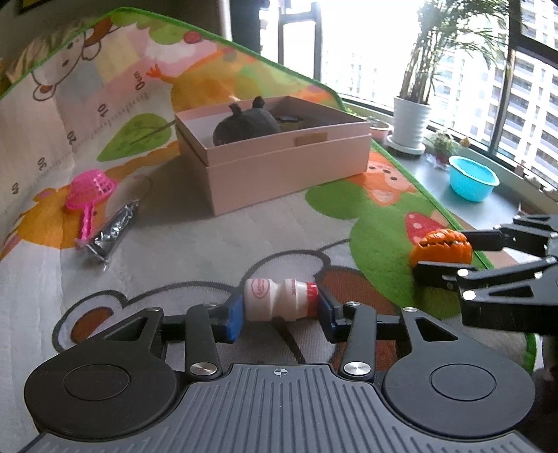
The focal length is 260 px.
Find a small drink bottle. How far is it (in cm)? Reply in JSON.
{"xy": [279, 303], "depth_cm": 13.1}
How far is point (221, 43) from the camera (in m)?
0.459
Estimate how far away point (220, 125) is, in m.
0.292
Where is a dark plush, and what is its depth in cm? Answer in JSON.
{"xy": [246, 125], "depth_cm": 29.0}
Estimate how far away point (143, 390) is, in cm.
4.7
